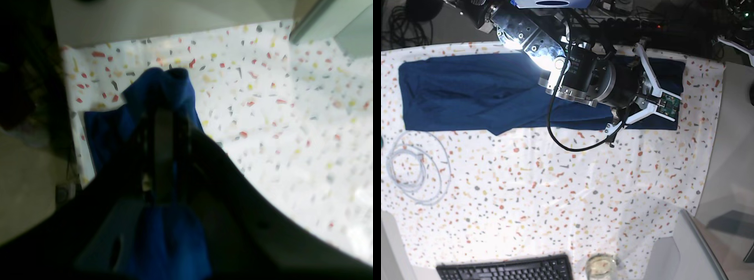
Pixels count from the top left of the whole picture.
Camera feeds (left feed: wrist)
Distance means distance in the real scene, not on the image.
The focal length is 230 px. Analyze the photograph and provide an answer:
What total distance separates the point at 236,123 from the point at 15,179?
3.328 feet

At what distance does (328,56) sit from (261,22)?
136mm

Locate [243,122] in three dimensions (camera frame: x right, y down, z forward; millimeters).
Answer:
(89, -28, 371)

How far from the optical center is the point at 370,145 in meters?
0.40

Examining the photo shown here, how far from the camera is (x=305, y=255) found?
5.0 cm

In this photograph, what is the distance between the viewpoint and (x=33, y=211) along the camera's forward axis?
90.7cm

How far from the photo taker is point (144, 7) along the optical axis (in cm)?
40.7

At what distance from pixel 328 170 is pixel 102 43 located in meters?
0.42

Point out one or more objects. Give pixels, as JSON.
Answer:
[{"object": "t-shirt", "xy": [169, 238]}]

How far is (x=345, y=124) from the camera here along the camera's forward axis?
0.40 meters

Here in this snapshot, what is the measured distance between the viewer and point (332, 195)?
0.36 m

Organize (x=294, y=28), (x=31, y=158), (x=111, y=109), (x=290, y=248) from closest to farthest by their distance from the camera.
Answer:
(x=290, y=248), (x=111, y=109), (x=294, y=28), (x=31, y=158)

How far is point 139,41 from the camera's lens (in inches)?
15.10

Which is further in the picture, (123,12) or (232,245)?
(123,12)

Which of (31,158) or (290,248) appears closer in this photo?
(290,248)

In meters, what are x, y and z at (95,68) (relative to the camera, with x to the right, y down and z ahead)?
(-0.146, -0.115, 0.356)

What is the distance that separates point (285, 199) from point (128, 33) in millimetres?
367

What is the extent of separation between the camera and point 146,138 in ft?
0.31
